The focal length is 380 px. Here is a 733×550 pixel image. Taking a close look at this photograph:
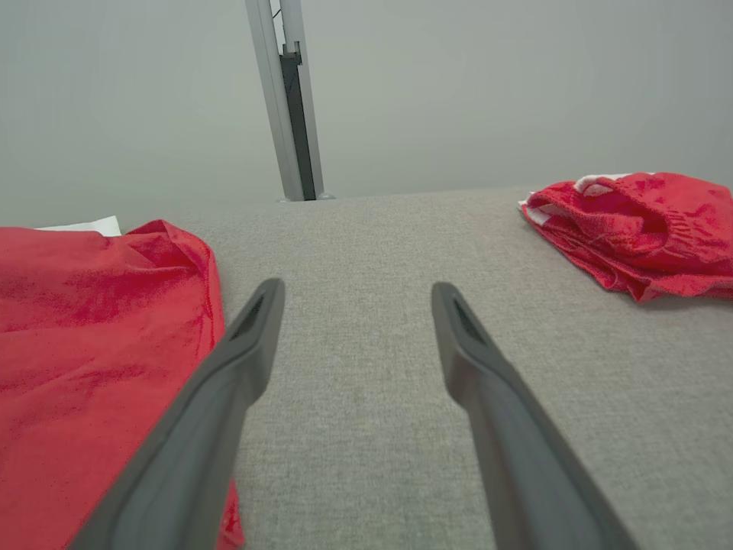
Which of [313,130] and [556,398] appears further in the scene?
[313,130]

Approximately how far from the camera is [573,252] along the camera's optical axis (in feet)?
0.873

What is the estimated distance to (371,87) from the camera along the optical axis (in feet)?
2.021

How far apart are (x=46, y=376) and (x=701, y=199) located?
1.325 ft

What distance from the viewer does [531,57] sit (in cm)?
58.9

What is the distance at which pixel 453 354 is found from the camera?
0.086 metres

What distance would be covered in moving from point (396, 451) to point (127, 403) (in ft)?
0.402

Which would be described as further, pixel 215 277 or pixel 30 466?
pixel 215 277

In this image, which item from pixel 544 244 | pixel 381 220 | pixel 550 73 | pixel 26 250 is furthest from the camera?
pixel 550 73

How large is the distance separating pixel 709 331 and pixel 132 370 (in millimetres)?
311

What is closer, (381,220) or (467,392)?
(467,392)

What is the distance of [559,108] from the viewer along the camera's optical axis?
0.632m

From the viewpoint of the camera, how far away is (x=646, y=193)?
278 millimetres

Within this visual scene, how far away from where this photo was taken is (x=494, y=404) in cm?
7.3

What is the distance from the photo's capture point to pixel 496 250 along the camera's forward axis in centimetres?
28.6

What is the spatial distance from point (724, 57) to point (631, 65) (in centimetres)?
15.4

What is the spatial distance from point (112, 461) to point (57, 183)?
2.535 feet

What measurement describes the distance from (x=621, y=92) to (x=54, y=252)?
2.589 ft

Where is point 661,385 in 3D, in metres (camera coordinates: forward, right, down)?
(0.182, 0.145, 0.054)

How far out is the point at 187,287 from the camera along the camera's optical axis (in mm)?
241

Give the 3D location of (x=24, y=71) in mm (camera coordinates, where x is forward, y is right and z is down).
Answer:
(580, -566, -336)

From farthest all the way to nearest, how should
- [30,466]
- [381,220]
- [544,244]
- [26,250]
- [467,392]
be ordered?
1. [381,220]
2. [544,244]
3. [26,250]
4. [30,466]
5. [467,392]

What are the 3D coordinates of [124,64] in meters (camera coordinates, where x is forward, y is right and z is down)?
(0.582, -0.390, -0.340)
